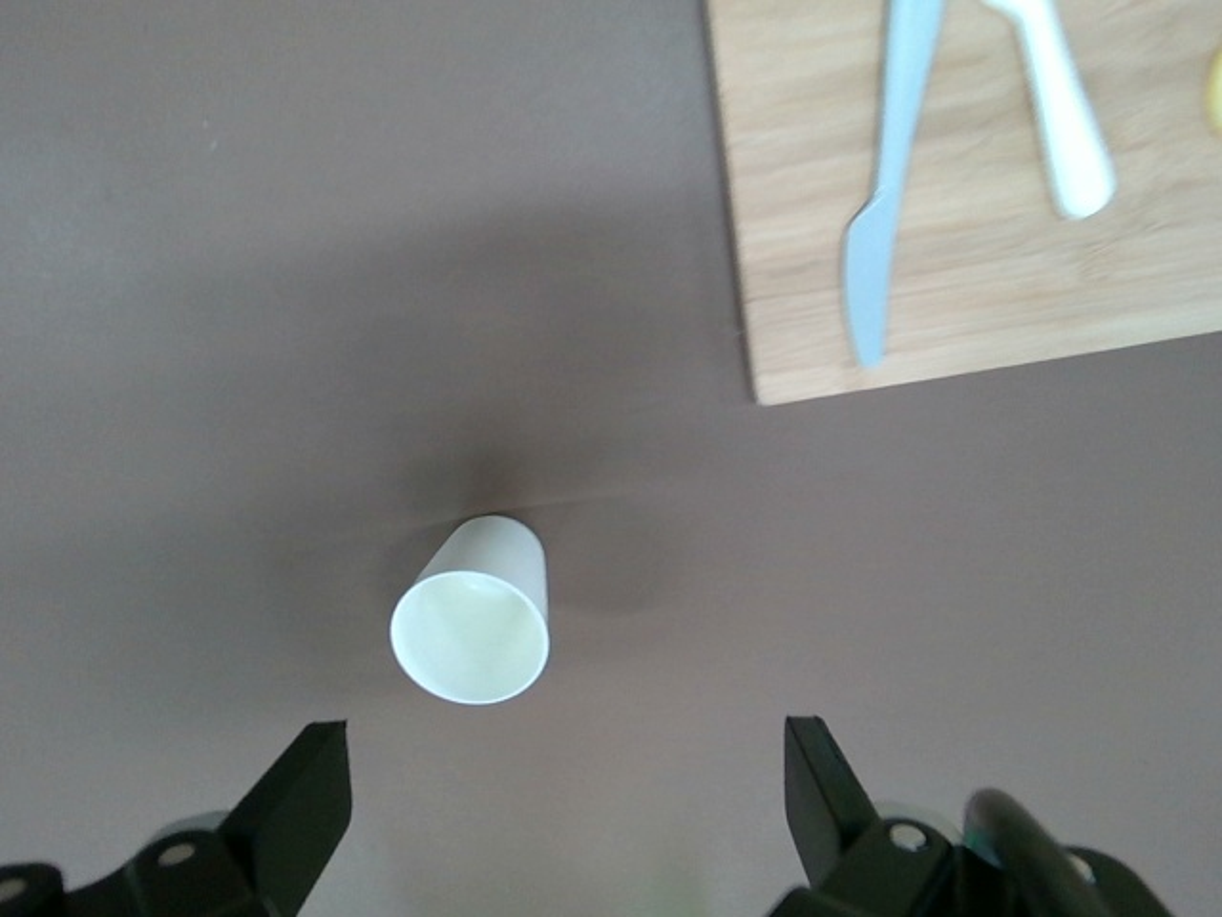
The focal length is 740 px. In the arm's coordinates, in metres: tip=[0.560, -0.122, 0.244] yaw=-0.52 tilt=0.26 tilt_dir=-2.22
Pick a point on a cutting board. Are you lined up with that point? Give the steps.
Cutting board: at (999, 281)
Spot straight below the gripper: (605, 405)
Gap right in the image ≈ 0.191 m
Gap up in the image ≈ 0.065 m
Image right, in the arm's axes = (cos(yaw), sin(yaw)) = (cos(-0.52), sin(-0.52)) = (0.868, -0.497)
Image up, in the arm's axes = (-sin(yaw), cos(yaw)) = (0.497, 0.868)
Move = gap right · image right + gap up · image up = 0.191 · (0.868, -0.497) + 0.065 · (0.497, 0.868) = (0.198, -0.039) m
Goal = tip + move = (0.560, -0.122) + (0.198, -0.039) = (0.758, -0.161) m
Length of the move = √(0.198² + (-0.039)²) = 0.202 m
Lined up (within 0.02 m)? 0.202 ≥ 0.02, so no
